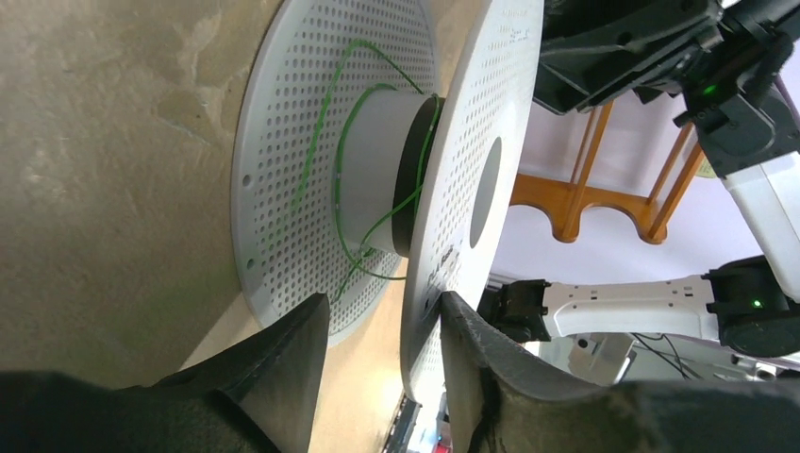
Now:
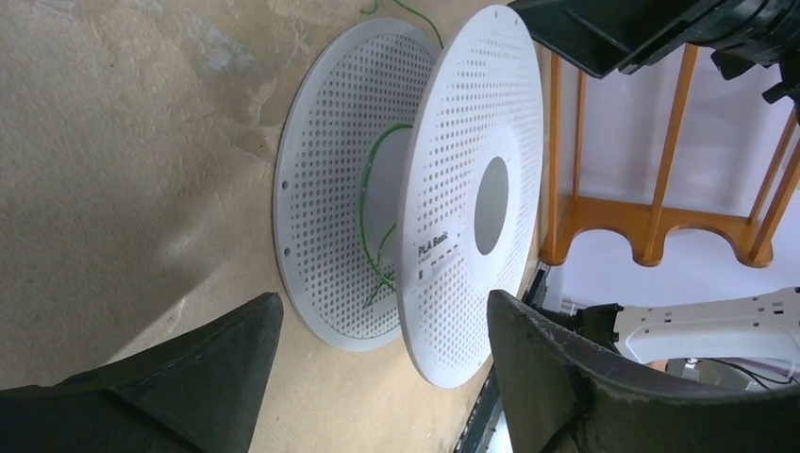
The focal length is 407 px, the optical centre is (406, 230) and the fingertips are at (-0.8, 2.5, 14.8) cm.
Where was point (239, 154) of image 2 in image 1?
[164, 129]
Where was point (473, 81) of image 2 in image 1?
[497, 55]
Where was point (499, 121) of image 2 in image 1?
[508, 97]
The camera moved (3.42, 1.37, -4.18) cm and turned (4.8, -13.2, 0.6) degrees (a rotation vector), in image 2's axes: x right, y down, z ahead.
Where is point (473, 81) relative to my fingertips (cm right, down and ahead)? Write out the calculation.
Same point in image 1: (497, 55)
Lens distortion: small
Corrected for the turn = (497, 55) rotated by (-4.8, 13.2, -0.6) degrees = (596, 80)
Shift in x = 596 - 473 = 123 px
Pixels from centre = 596 - 406 = 190 px
Depth = (focal length × move right - pixels from centre × move ahead) / shift = (407 × 3.42 - 190 × (-4.18)) / 123 = (1391.94 - (-794.2)) / 123 = 2186.14 / 123 = 17.8 cm
Right of the camera = (x - centre x) × depth / focal length = (473 - 406) × 17.8 / 407 = 2.9 cm
Down from the camera = (y - centre y) × depth / focal length = (81 - 230) × 17.8 / 407 = -6.5 cm
Offset = (right, down, depth) - fingertips = (2.9, -6.5, 17.8) - (-0.8, 2.5, 14.8) = (3.7, -9.0, 3.0) cm
If I closed now, would that point be between the fingertips? no
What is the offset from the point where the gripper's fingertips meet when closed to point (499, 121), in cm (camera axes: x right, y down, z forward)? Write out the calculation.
Same point in image 1: (508, 97)
Lens distortion: small
Corrected for the turn = (508, 97) rotated by (-4.8, 13.2, -0.6) degrees = (610, 122)
Shift in x = 610 - 499 = 111 px
Pixels from centre = 610 - 406 = 204 px
Depth = (focal length × move right - pixels from centre × move ahead) / shift = (407 × 3.42 - 204 × (-4.18)) / 111 = (1391.94 - (-852.72)) / 111 = 2244.66 / 111 = 20.2 cm
Right of the camera = (x - centre x) × depth / focal length = (499 - 406) × 20.2 / 407 = 4.6 cm
Down from the camera = (y - centre y) × depth / focal length = (121 - 230) × 20.2 / 407 = -5.4 cm
Offset = (right, down, depth) - fingertips = (4.6, -5.4, 20.2) - (-0.8, 2.5, 14.8) = (5.4, -7.9, 5.4) cm
If I closed now, would that point be between the fingertips? no
